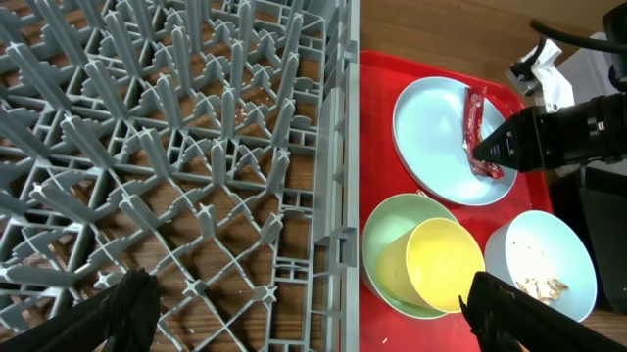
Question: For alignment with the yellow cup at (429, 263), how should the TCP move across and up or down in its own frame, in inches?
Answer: Right: 4.6 inches, down: 5.8 inches

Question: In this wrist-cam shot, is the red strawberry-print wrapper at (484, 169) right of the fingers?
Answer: Yep

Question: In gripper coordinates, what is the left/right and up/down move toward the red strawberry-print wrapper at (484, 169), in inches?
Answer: Right: 8.8 inches, down: 4.0 inches

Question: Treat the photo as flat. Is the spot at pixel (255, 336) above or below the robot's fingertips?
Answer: Below

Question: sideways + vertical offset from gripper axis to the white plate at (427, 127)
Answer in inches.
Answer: Right: 5.9 inches, down: 2.1 inches

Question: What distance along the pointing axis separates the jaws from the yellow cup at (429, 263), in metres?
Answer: Around 0.179 metres

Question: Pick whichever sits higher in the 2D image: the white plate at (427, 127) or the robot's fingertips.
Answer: The white plate at (427, 127)

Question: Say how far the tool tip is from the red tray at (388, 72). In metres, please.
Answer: Around 0.408 metres

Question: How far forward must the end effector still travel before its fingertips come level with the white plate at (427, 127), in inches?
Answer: Around 13.3 inches

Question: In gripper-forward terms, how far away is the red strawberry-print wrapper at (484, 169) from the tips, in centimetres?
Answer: Around 30.6 centimetres

